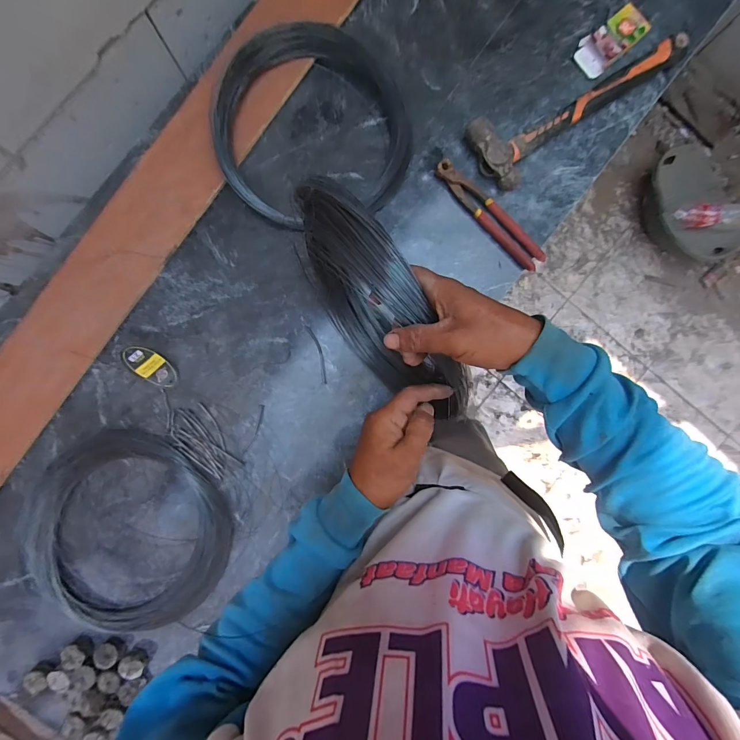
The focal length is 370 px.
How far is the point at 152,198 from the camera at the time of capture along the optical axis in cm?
58.8

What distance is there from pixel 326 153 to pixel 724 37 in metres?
1.505

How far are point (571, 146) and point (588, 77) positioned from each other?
11.2 centimetres

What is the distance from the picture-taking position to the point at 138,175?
1.919 ft

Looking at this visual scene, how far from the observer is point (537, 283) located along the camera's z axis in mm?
1366

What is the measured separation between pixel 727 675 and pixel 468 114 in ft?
2.295

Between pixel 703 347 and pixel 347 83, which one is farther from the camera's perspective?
pixel 703 347

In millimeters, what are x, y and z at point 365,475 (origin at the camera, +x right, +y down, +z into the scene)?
(-4, 93, 331)

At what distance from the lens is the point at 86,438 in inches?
23.11

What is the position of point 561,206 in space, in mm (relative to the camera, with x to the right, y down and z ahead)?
(304, -259, 595)

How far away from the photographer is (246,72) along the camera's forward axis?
54.8 centimetres

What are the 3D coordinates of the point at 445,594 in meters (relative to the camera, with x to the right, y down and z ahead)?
(0.052, 0.155, 0.259)

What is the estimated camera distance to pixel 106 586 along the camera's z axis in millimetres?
583

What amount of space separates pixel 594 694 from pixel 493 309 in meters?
0.236

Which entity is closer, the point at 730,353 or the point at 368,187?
the point at 368,187

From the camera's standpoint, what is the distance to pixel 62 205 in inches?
27.52

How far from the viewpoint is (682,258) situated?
131.0 centimetres

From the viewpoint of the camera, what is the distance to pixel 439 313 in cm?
31.2

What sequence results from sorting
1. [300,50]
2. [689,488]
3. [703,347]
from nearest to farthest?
[689,488] < [300,50] < [703,347]

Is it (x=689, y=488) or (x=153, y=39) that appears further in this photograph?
(x=153, y=39)

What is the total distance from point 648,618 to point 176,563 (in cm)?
61.1

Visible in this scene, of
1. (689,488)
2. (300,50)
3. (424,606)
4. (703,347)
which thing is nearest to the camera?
(424,606)

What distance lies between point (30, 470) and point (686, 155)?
6.475 ft
